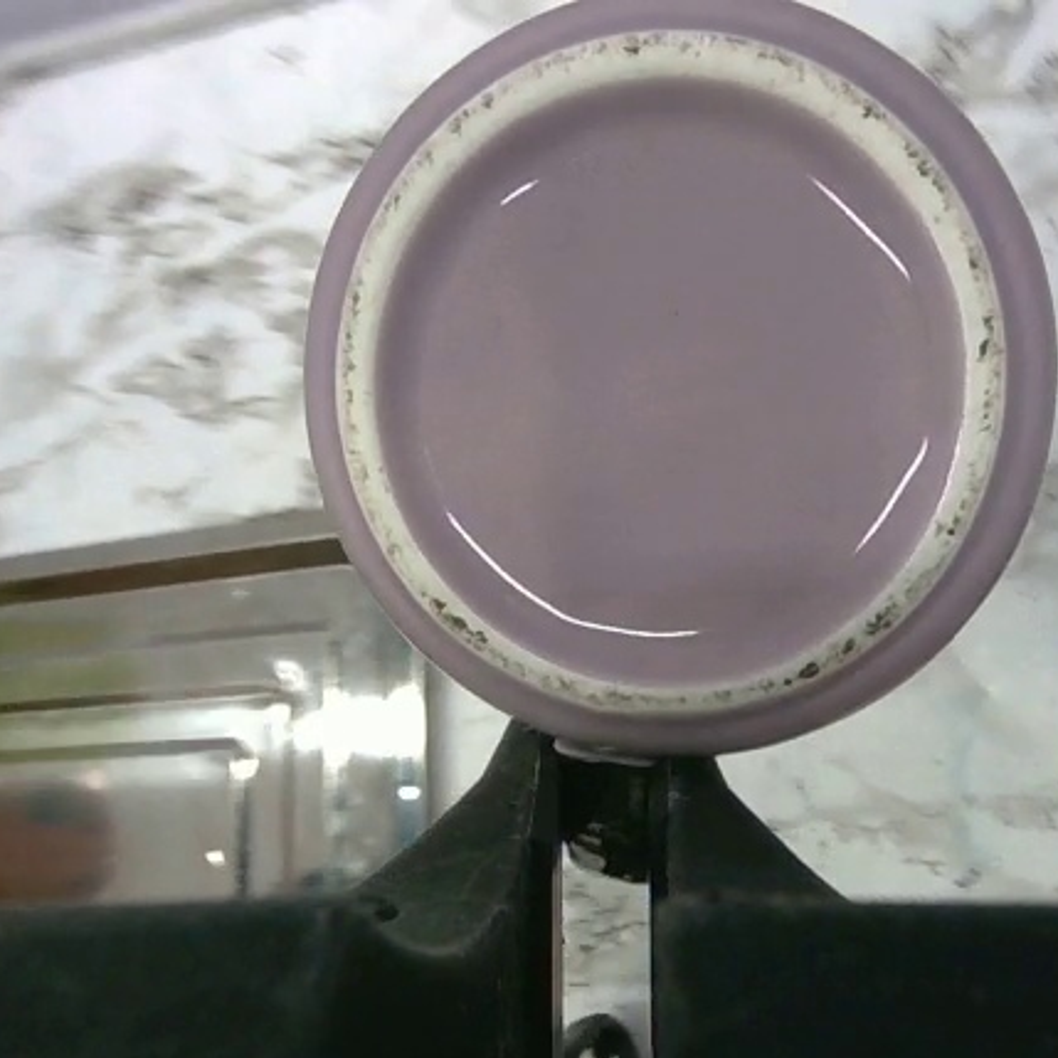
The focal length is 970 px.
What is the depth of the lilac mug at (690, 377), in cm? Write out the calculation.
Real span ≈ 8.4 cm
Edges: (307, 377), (1054, 377)
Span in the image = 1054 - 307 = 747 px
Distance = focal length × real span / span in the image = 970 × 8.4 / 747 = 10.9 cm
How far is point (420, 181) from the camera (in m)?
0.108
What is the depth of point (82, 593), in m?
0.418
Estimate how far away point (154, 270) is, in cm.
43.4
